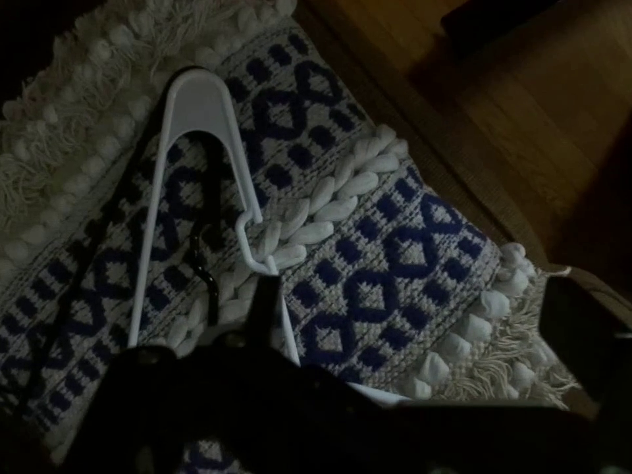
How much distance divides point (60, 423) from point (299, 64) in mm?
341

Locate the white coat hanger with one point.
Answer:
(197, 99)

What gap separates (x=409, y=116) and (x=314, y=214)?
0.556 feet

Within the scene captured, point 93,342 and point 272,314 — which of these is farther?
point 93,342

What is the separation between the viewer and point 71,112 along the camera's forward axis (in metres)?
0.353

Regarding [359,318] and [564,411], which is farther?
[359,318]

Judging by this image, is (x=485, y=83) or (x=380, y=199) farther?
(x=485, y=83)

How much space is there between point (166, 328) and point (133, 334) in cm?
2.3

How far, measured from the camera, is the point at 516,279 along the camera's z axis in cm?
32.1

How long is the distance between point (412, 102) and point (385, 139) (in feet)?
0.420

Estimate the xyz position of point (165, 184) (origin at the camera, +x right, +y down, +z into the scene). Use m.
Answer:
(-0.106, -0.037, 0.342)

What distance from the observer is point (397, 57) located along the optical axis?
870 millimetres

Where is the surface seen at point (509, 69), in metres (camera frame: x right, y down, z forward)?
(0.343, -0.296, 0.853)

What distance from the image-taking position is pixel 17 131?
1.244 feet

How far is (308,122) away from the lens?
13.23 inches

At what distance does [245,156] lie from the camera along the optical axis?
333mm

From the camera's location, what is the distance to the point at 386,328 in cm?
33.7

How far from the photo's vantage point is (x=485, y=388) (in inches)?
13.22
